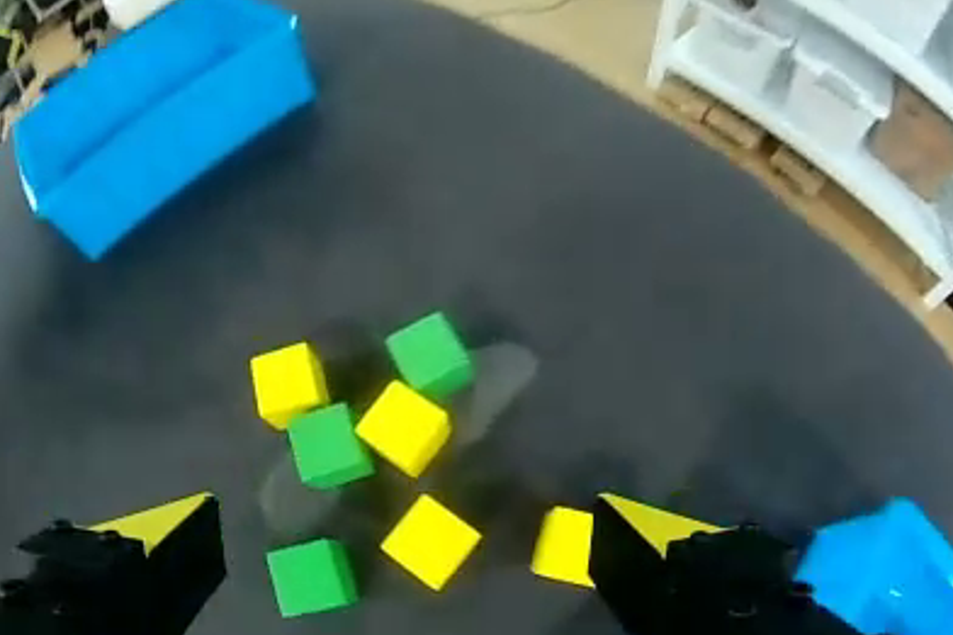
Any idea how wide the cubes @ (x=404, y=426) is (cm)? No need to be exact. 4 cm
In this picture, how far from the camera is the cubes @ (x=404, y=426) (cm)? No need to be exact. 22 cm
